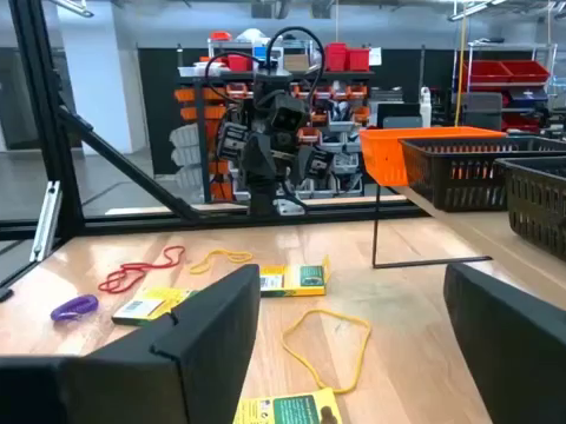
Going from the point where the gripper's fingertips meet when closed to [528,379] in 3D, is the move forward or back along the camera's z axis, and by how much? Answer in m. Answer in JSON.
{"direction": "back", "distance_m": 0.040}

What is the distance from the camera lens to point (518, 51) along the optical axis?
421.5cm

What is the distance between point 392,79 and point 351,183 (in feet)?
7.750

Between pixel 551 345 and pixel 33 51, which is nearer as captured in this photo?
pixel 551 345

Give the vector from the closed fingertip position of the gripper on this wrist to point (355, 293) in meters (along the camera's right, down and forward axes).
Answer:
(0.076, 0.088, 0.391)

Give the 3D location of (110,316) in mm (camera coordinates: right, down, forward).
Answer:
(-206, 125, 476)

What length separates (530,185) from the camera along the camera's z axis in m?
0.234

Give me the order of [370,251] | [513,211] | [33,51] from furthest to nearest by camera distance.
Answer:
[33,51] > [370,251] > [513,211]

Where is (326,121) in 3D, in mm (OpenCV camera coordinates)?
(296, -610, 2591)

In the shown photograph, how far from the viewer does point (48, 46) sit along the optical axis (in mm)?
695

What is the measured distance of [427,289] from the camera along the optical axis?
502 mm

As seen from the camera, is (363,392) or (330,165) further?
(330,165)

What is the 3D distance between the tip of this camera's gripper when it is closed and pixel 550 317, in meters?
0.050

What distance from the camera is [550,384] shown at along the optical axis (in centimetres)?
6.2

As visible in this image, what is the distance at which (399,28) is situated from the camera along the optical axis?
444.2 centimetres

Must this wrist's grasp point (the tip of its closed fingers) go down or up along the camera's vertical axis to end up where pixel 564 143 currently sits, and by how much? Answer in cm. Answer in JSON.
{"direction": "up", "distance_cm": 8.9}

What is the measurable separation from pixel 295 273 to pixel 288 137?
0.698 ft

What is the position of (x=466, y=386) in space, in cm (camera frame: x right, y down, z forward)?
(16.4, 15.7, 32.8)

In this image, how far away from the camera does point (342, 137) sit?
8.380ft

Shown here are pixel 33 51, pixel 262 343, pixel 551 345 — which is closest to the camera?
pixel 551 345

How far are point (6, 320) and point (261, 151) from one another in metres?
0.379

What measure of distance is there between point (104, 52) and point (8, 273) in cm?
488.2

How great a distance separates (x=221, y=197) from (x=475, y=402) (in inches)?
113.23

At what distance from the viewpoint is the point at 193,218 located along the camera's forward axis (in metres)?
0.771

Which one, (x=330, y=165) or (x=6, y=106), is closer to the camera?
(x=330, y=165)

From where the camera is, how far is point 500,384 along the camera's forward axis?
77 mm

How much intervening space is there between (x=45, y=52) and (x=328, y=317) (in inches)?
25.55
